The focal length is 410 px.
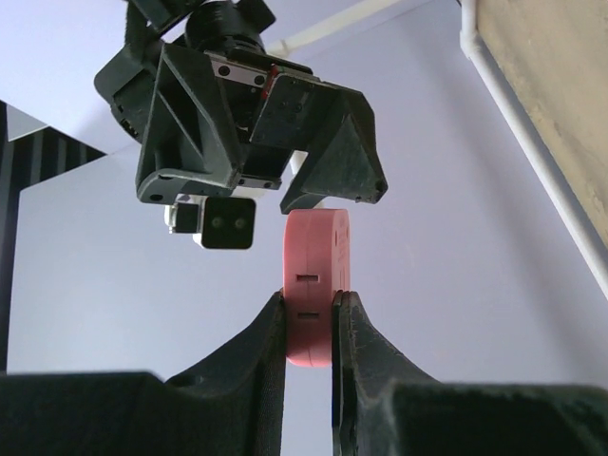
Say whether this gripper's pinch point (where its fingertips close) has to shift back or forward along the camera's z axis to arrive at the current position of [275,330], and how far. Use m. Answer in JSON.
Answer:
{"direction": "back", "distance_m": 0.040}

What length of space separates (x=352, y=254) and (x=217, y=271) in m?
0.292

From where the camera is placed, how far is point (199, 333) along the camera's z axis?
84.4cm

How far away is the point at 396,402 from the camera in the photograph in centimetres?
3.4

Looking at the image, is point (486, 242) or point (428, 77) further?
point (428, 77)

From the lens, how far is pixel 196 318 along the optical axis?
85.5 centimetres

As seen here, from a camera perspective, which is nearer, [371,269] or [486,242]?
[486,242]

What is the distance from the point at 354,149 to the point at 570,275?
578 mm

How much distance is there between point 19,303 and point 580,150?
1.211 m

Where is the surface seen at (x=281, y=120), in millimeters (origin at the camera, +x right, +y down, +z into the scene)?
(-12, -63, 241)

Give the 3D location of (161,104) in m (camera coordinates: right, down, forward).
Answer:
(-0.070, -0.061, 0.209)

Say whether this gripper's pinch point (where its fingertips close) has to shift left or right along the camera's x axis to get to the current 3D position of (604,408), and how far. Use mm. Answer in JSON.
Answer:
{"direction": "right", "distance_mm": 19}

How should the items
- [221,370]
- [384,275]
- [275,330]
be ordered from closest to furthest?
[221,370], [275,330], [384,275]

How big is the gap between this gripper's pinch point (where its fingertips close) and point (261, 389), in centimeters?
8.2

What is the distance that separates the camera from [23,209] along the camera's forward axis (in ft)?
3.724

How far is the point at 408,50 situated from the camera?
2.843ft

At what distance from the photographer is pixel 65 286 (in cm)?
100.2

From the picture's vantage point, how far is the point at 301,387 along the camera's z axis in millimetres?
722

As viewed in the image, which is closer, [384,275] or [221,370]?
[221,370]

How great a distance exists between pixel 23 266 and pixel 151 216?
1.234 ft

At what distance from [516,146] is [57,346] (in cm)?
105.2

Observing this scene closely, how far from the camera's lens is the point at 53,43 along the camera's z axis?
31.21 inches

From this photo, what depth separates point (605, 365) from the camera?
22.26 inches

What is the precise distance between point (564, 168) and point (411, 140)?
28.7 cm

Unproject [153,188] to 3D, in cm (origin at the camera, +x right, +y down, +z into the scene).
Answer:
(-8.3, -2.2, 23.5)

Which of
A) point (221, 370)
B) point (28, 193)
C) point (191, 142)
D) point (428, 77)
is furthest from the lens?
point (28, 193)

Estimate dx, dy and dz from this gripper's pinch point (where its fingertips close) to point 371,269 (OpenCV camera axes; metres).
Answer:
(0.121, 0.051, 0.602)
